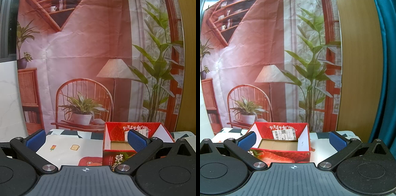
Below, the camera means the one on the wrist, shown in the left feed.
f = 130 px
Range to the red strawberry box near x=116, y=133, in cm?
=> 64.1 centimeters
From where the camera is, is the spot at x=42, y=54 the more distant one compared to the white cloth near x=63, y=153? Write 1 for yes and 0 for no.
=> 1
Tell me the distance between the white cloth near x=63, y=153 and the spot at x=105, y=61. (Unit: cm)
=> 58.1 centimeters
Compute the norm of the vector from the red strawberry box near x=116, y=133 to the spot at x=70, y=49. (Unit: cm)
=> 58.4 centimeters
